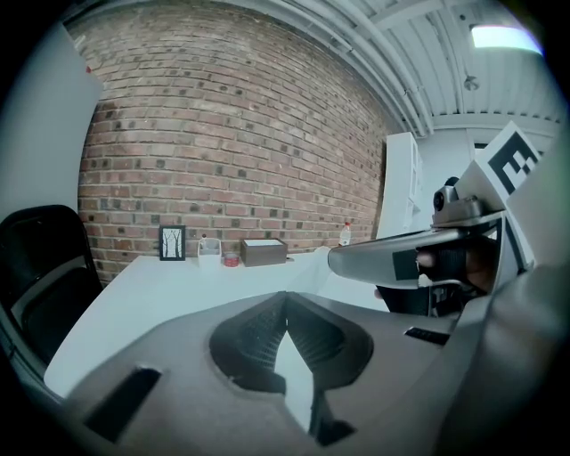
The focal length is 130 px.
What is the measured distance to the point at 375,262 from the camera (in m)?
0.081

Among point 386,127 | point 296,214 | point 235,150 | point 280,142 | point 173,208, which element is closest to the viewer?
point 173,208

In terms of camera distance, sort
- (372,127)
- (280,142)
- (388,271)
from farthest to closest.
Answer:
(372,127) > (280,142) > (388,271)

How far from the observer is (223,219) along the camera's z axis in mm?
581

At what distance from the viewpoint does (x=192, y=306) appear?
0.928ft

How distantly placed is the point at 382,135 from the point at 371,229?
1.032 metres

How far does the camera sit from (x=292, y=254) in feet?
2.539

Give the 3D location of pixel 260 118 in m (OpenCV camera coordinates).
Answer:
(-0.123, -0.531, 0.553)

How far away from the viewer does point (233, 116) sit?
1.621ft

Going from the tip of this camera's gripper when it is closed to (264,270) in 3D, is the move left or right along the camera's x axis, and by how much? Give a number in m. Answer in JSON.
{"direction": "left", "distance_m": 0.099}

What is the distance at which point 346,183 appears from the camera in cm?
91.9

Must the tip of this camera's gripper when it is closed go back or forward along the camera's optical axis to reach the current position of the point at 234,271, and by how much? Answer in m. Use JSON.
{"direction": "forward", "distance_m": 0.392}

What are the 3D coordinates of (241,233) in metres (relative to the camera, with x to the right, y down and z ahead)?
(-0.213, 0.036, 0.638)

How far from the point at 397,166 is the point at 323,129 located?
2.797ft

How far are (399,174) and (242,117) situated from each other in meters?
1.341

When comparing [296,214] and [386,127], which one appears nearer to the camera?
[296,214]

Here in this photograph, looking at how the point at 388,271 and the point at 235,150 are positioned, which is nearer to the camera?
the point at 388,271

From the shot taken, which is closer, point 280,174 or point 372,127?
point 280,174

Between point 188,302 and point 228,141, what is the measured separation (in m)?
0.630

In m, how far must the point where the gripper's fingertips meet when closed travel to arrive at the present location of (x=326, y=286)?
0.442

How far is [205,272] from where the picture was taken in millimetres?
451

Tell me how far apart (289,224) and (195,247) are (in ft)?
1.625

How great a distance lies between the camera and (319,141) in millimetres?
737

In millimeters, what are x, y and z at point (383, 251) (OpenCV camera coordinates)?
(64, 16, 76)

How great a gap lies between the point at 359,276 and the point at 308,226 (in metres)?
0.737

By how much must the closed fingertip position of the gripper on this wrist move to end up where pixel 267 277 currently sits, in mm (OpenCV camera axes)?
(-77, 144, 388)

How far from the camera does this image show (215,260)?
1.581 feet
